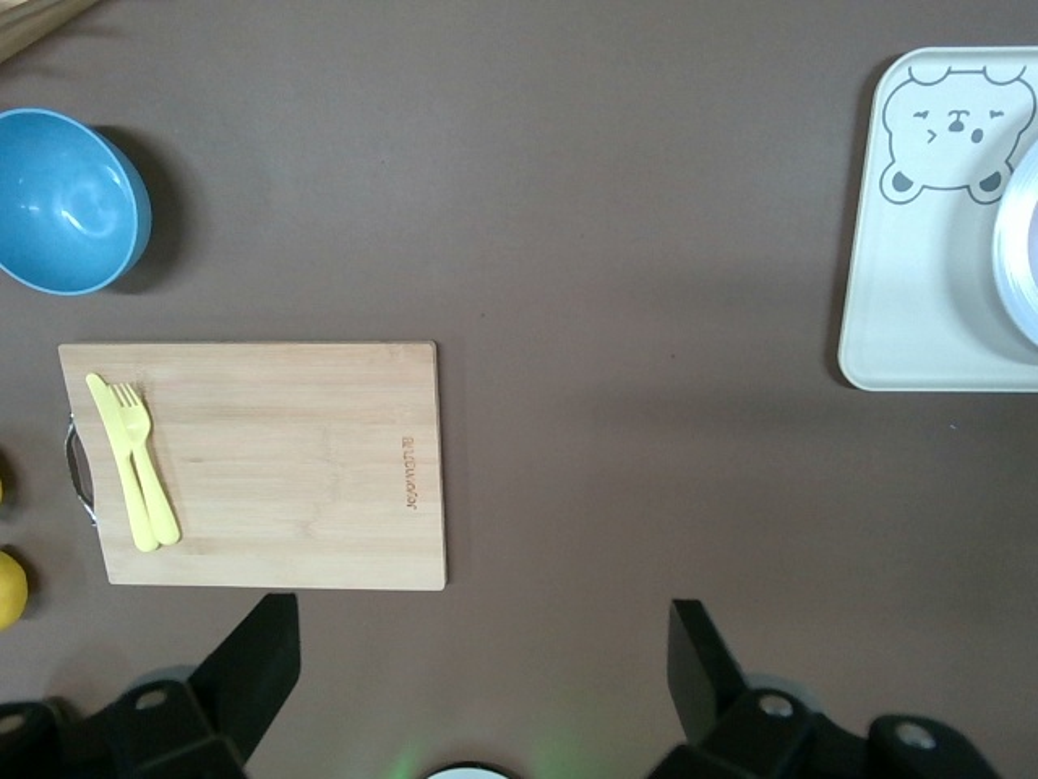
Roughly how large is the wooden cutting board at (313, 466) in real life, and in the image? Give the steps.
Real size ≈ 32.5 cm
Edge pixels: (90, 468), (441, 465)
Size in the image = √((441 - 90)² + (468 - 465)²) = 351 px
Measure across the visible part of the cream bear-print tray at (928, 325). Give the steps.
Real size ≈ 27.1 cm
Edge pixels: (938, 49), (938, 390)
Size in the image = 390 - 49 = 341 px
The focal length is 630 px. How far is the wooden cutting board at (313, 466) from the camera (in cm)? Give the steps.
Distance from the camera = focal length × real size / size in the image = 630 × 32.5 / 351 = 58.3 cm
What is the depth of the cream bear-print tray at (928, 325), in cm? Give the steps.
Distance from the camera = focal length × real size / size in the image = 630 × 27.1 / 341 = 50.1 cm
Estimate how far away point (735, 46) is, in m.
0.480
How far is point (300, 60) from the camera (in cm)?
49.0
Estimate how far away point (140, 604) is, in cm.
62.7
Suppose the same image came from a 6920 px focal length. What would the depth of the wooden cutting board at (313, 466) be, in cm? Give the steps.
Distance from the camera = focal length × real size / size in the image = 6920 × 32.5 / 351 = 640.7 cm
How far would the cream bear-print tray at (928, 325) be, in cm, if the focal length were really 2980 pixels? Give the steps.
Distance from the camera = focal length × real size / size in the image = 2980 × 27.1 / 341 = 236.8 cm
